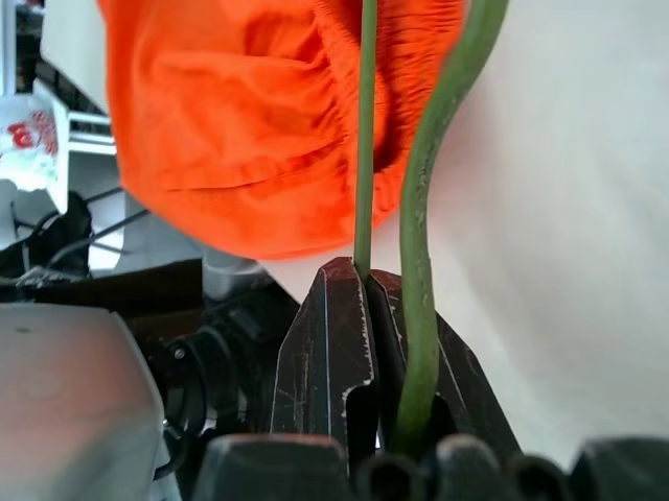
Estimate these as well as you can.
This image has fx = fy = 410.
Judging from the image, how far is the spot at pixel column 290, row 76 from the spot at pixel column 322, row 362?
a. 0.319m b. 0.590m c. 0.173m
c
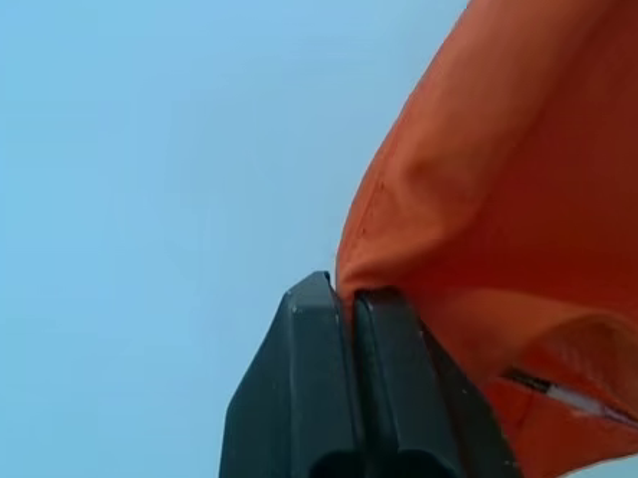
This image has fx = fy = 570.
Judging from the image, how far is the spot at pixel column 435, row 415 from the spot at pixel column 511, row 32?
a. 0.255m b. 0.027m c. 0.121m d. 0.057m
d
